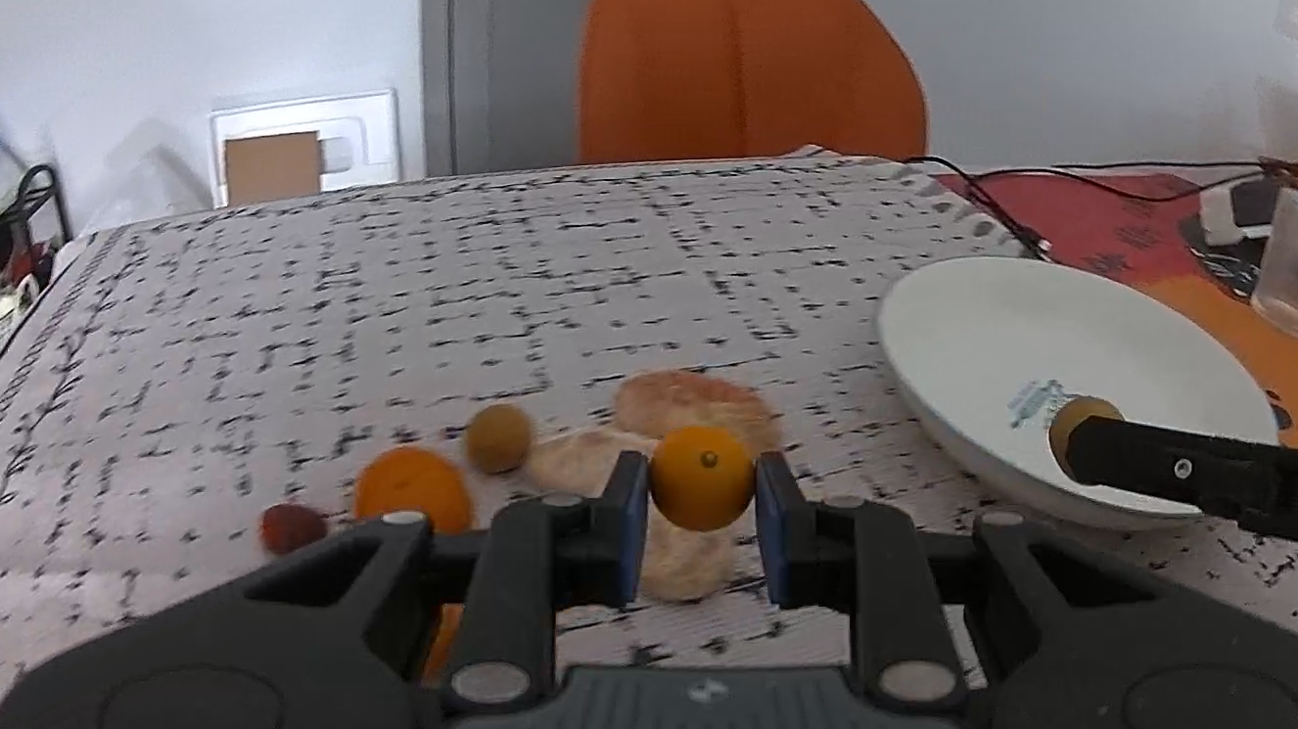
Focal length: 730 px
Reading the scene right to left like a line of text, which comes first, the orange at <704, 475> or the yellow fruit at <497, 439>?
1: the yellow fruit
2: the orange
2
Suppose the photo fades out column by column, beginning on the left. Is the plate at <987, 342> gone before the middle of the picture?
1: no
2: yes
1
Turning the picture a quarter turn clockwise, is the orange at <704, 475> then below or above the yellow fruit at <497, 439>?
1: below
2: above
1
